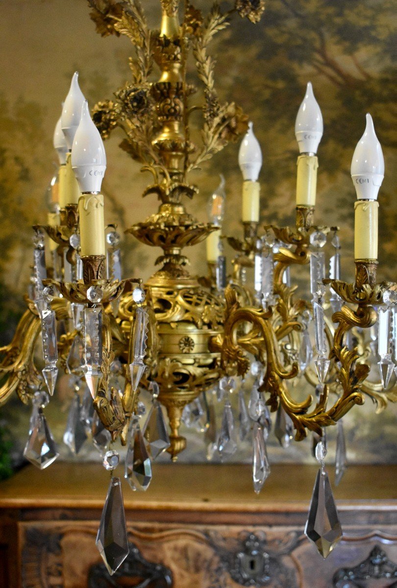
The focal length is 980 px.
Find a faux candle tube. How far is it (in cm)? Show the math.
Location: (91, 224)
Edges: (90, 194), (93, 255)
Apparent span = sqrt((93 - 90)**2 + (255 - 194)**2) = 61 px
Real span ~ 6.4 cm
Distance from the camera = focal length * real span / apparent span = 980 * 6.4 / 61 = 102.8 cm
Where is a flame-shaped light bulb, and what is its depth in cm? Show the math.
Location: (88, 154)
Edges: (85, 100), (90, 191)
Apparent span = sqrt((90 - 85)**2 + (191 - 100)**2) = 91 px
Real span ~ 9.7 cm
Distance from the camera = focal length * real span / apparent span = 980 * 9.7 / 91 = 104.5 cm
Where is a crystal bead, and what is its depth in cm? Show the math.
Location: (112, 529)
Edges: (111, 575), (114, 477)
Apparent span = sqrt((114 - 111)**2 + (575 - 477)**2) = 98 px
Real span ~ 11.1 cm
Distance from the camera = focal length * real span / apparent span = 980 * 11.1 / 98 = 111.0 cm
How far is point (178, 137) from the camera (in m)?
1.357
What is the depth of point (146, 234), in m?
1.355
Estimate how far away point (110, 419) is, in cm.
104.1
